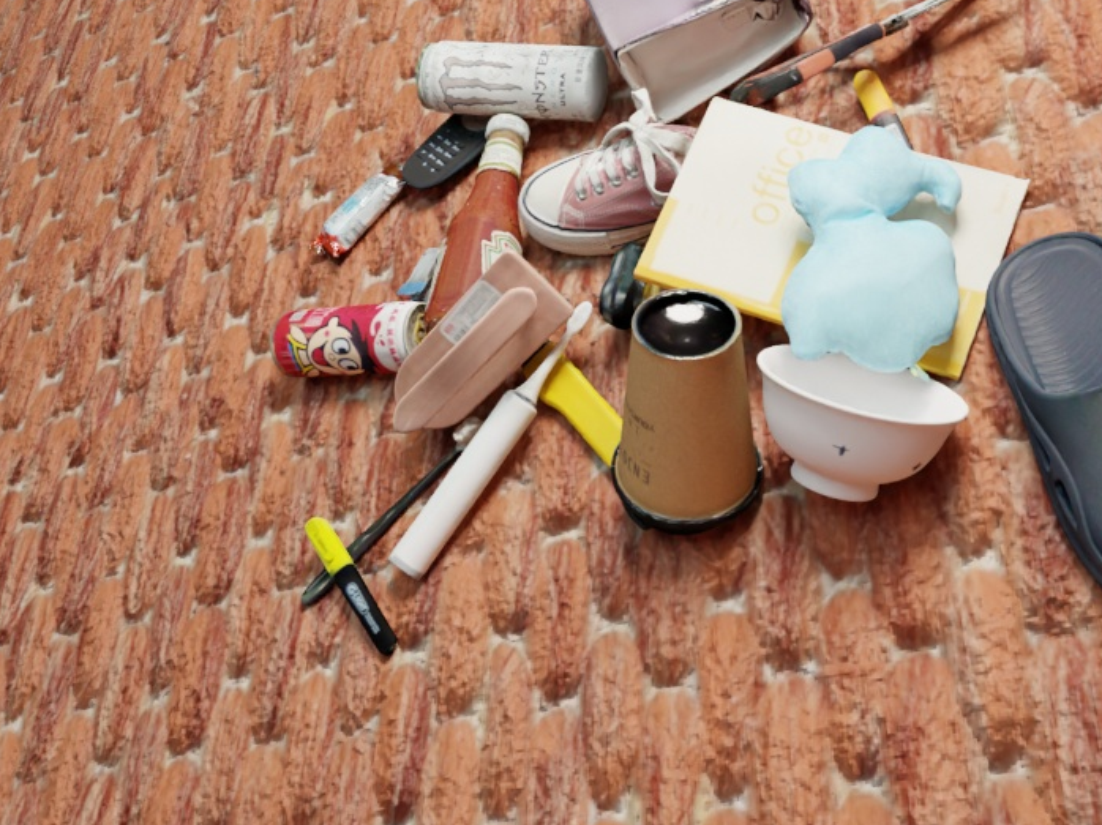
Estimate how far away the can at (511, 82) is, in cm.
115.1
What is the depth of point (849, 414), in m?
0.789
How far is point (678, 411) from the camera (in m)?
0.806
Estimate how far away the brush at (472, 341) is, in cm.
99.0
